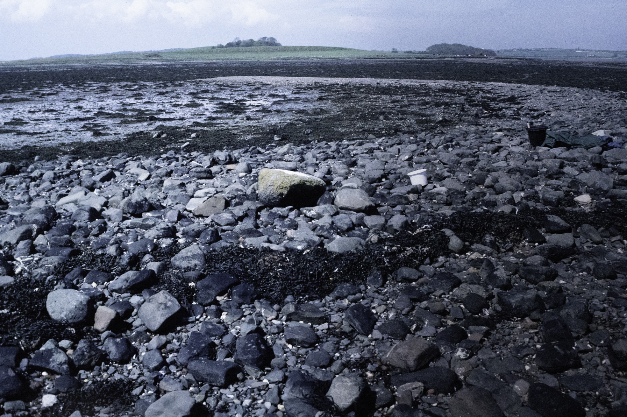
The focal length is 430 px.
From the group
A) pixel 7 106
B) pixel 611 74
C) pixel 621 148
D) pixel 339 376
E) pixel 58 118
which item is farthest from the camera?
pixel 611 74

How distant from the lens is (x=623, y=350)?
297cm

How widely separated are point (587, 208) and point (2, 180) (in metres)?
9.35

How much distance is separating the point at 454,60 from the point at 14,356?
71.8 metres

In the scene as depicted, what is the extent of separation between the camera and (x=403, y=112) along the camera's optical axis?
48.3 feet

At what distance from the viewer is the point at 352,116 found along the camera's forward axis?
14169 mm

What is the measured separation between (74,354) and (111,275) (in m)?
1.27

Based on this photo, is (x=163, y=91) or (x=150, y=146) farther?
(x=163, y=91)

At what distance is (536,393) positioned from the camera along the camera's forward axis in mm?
2731

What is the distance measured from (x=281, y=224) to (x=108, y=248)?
2038mm

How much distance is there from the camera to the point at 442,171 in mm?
7125

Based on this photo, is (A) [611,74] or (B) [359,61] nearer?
(A) [611,74]

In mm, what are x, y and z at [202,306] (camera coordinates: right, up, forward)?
(-1019, -895, 3879)

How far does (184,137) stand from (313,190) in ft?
21.2

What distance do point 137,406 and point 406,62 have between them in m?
57.8

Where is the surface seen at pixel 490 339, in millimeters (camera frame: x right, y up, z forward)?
(1387, -1029, 3344)

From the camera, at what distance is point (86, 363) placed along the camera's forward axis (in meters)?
3.10

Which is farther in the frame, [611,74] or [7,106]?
[611,74]

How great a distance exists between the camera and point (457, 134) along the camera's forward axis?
9.89 meters

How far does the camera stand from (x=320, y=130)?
11.8 meters

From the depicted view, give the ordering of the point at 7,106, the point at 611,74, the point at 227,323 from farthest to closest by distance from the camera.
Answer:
the point at 611,74 > the point at 7,106 > the point at 227,323

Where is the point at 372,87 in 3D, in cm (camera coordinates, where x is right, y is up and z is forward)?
(329, 677, 2390)

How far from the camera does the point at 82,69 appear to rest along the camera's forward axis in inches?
2203
